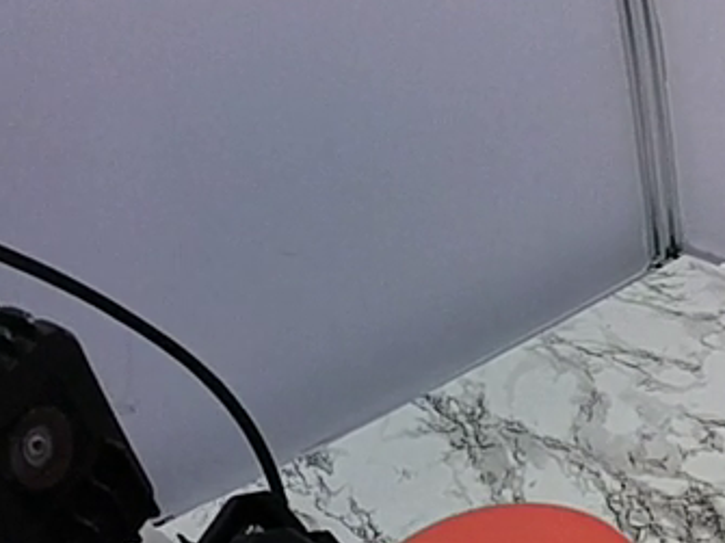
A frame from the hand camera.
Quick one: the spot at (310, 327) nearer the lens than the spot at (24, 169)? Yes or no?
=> no
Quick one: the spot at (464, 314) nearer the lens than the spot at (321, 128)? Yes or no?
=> no
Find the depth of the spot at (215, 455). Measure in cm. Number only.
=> 68.5
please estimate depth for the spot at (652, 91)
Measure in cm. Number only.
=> 78.3
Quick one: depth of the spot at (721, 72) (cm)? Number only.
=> 68.9
